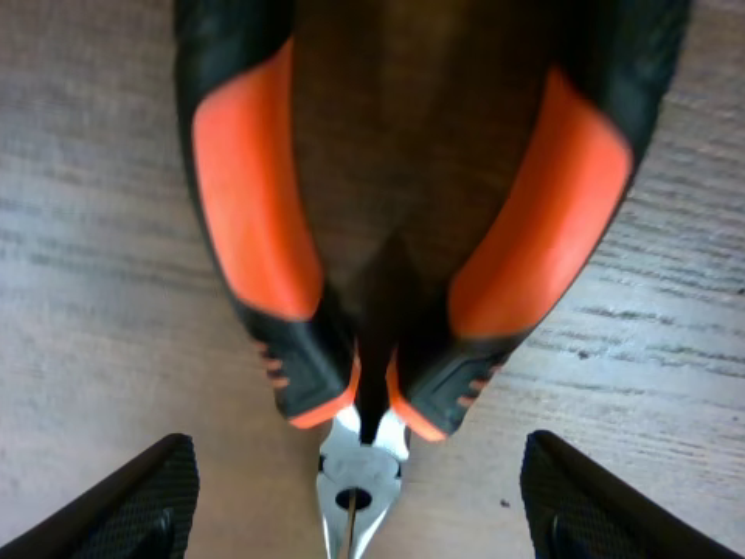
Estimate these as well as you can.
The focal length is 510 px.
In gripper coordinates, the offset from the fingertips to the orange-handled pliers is 2.7 cm right, 6.9 cm up and 1.3 cm back.
